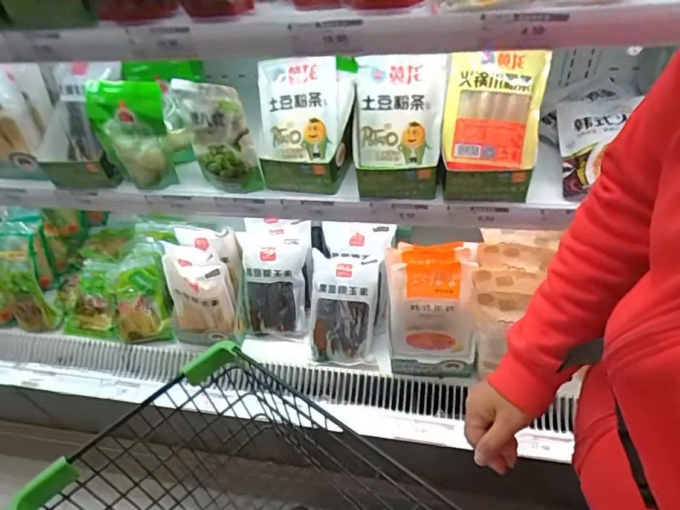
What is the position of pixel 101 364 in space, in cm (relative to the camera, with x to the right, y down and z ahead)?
(-54.3, 24.9, 105.8)

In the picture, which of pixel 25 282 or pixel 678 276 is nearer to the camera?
pixel 678 276

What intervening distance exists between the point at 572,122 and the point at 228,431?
813 mm

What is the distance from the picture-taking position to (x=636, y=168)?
16.15 inches

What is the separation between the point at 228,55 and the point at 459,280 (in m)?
0.558

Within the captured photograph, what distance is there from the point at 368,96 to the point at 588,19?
0.338 m

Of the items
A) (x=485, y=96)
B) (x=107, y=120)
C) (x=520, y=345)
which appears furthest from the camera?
(x=107, y=120)

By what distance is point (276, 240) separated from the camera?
3.361ft

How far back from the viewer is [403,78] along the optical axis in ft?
2.465

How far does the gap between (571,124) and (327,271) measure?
21.77 inches

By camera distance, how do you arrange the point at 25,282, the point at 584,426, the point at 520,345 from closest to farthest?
the point at 584,426
the point at 520,345
the point at 25,282

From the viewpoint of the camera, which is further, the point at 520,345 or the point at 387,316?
the point at 387,316

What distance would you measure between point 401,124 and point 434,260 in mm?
266

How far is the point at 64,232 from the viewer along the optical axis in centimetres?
134.4

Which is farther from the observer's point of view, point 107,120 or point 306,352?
point 306,352

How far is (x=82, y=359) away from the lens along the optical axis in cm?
108.1

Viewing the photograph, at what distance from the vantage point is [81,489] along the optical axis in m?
0.655

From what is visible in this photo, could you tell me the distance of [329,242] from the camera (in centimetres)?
103.0

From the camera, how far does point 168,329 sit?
1086 mm

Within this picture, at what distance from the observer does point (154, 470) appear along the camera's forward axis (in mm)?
737

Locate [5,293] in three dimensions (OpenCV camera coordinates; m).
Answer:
(-0.795, 0.091, 1.102)

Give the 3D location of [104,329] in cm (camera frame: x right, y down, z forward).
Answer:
(-56.4, 17.7, 111.0)

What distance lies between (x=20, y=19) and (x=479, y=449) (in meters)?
0.829
